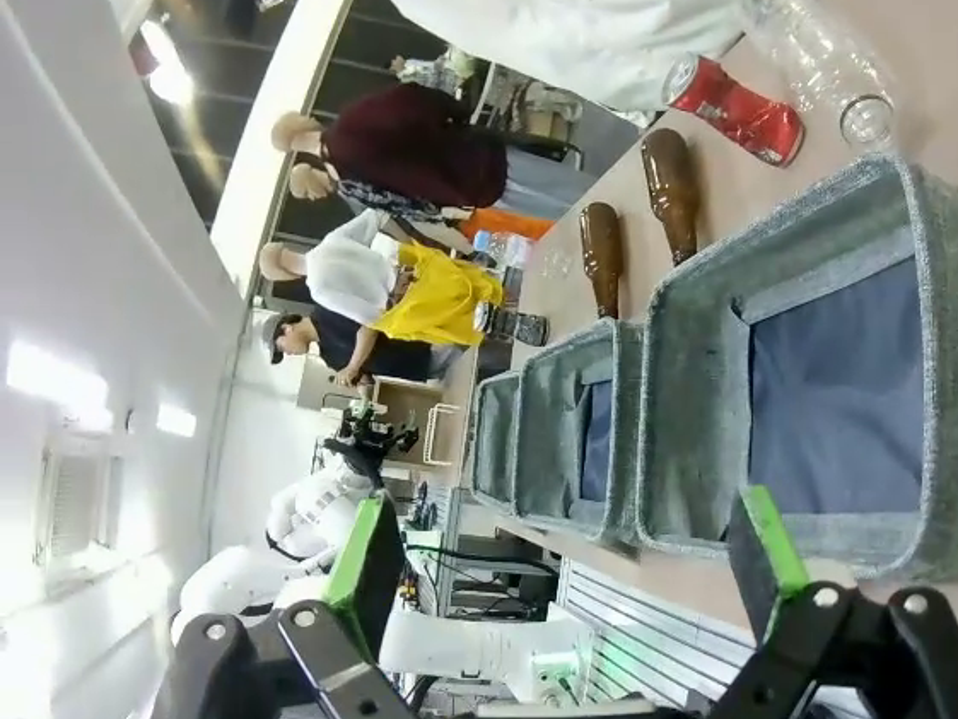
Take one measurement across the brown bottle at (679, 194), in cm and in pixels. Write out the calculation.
Physical span: about 5.4 cm
Endpoints: (649, 199), (698, 191)
Span in the image = sqrt((698 - 649)^2 + (199 - 191)^2) = 50 px
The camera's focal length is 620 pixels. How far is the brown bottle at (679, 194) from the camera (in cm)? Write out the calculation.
Depth = focal length * physical span / span in the image = 620 * 5.4 / 50 = 67.0 cm
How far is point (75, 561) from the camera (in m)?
2.357
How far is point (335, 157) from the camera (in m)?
2.114
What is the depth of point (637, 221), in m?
0.816
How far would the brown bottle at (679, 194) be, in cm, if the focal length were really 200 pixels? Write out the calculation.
Depth = focal length * physical span / span in the image = 200 * 5.4 / 50 = 21.6 cm
